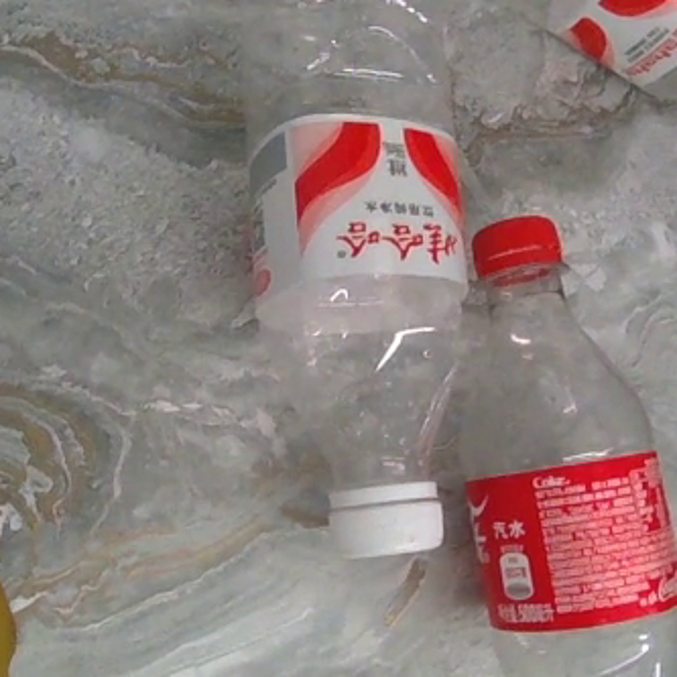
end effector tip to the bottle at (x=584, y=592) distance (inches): 5.8
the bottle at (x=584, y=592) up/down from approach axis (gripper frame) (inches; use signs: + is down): 3.7
